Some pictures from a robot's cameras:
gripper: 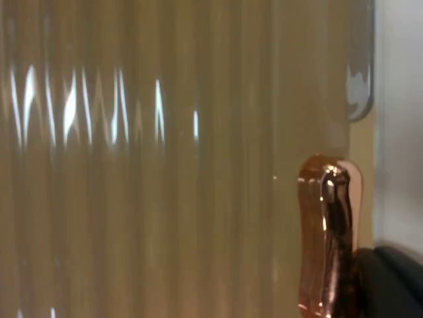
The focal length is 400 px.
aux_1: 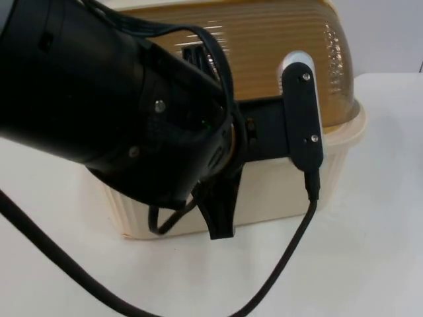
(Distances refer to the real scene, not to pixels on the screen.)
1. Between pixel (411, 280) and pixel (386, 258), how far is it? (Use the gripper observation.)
~0.5 inches
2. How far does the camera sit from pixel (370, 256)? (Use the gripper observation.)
~4.3 inches
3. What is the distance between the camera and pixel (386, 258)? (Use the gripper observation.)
~4.3 inches
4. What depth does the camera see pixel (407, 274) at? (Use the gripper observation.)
~4.0 inches
